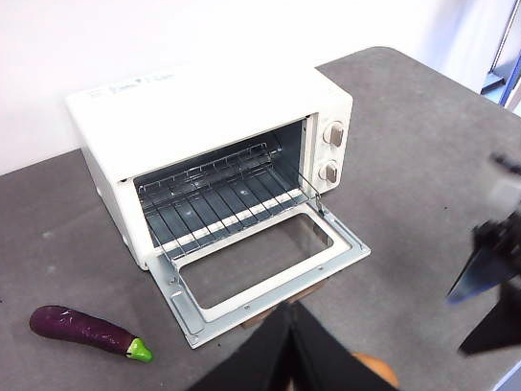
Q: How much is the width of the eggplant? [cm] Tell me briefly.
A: From the image, the width of the eggplant is estimated at 3.4 cm.
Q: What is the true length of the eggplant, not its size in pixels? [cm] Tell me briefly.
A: The span of the eggplant along its longest direction is 15.4 cm.
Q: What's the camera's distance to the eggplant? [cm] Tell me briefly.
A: The depth of the eggplant is 55.6 cm.
